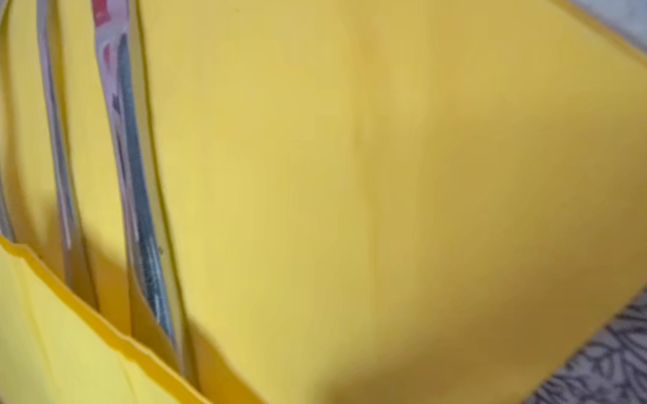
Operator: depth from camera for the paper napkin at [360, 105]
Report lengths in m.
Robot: The paper napkin at [360, 105] sits about 0.093m away.
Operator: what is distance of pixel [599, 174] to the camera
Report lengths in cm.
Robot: Close to 7.7cm.
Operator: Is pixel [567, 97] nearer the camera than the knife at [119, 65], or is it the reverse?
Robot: It looks like pixel [567, 97] is nearer.
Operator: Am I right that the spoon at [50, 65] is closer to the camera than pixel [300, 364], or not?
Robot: No
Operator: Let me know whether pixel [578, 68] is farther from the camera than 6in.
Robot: No
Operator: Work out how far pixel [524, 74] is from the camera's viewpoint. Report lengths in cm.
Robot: About 8.1cm.
